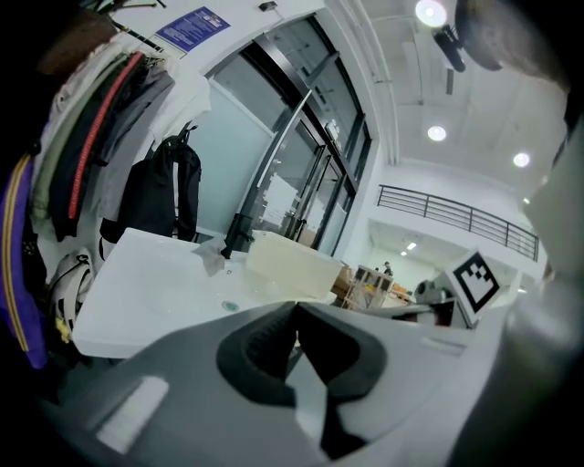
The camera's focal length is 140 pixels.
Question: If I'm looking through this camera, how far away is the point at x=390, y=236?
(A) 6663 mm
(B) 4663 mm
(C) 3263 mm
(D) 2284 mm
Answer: B

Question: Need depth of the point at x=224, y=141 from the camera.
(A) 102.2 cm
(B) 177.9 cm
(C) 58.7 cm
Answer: A

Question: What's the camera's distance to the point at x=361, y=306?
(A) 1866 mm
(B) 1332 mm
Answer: A

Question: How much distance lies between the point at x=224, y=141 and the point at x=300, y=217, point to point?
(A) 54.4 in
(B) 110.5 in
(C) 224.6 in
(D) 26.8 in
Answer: A

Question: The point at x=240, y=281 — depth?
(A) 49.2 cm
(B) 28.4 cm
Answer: A

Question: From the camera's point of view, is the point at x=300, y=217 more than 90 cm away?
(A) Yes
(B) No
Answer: A

